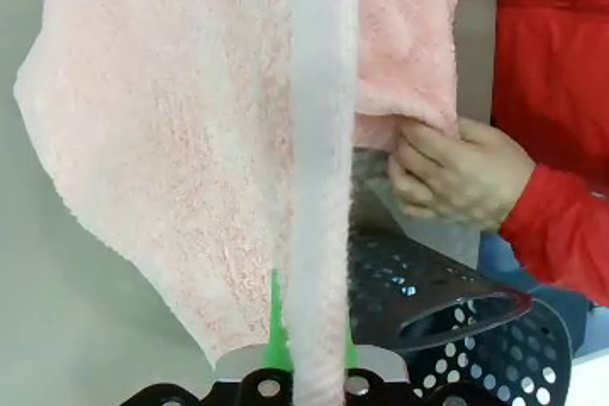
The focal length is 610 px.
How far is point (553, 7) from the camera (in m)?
0.488
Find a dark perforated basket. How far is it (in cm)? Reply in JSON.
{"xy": [458, 325], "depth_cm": 39.2}
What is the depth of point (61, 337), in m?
0.516
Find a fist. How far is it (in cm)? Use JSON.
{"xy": [470, 180], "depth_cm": 46.4}
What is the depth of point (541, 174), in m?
0.464
